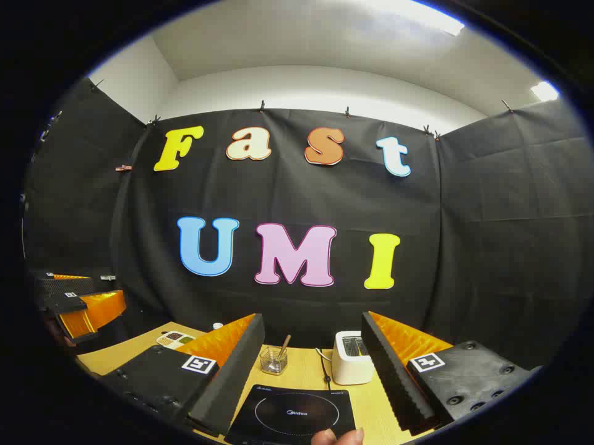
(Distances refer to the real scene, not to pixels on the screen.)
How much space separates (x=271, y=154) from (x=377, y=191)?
63.2 cm

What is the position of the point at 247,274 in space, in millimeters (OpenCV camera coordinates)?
(-246, 290, 935)

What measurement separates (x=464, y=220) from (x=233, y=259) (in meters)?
1.274

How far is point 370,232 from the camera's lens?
97.1 centimetres

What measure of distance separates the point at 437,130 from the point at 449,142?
34.2 cm

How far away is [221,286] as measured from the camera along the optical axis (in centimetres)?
92.1

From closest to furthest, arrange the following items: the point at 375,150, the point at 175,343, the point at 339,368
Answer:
the point at 339,368 < the point at 175,343 < the point at 375,150

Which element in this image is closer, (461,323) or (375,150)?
(461,323)

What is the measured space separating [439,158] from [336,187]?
854 mm

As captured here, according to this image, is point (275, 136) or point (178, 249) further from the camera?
point (275, 136)

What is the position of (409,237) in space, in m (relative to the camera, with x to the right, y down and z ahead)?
(0.609, 0.088, 0.963)

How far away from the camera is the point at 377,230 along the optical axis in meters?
0.972

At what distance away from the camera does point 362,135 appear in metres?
1.106

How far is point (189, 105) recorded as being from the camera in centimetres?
118.0

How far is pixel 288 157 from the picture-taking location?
106.1 cm

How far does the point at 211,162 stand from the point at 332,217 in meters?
0.758

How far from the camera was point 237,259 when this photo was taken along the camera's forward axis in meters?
0.947

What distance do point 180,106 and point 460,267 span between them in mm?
2355

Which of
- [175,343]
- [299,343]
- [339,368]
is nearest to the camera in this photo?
[339,368]

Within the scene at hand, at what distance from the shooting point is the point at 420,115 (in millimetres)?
1267

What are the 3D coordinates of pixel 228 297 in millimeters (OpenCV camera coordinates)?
(-355, 429, 911)

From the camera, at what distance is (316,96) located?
1258mm

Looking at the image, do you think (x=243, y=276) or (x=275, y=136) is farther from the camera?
(x=275, y=136)
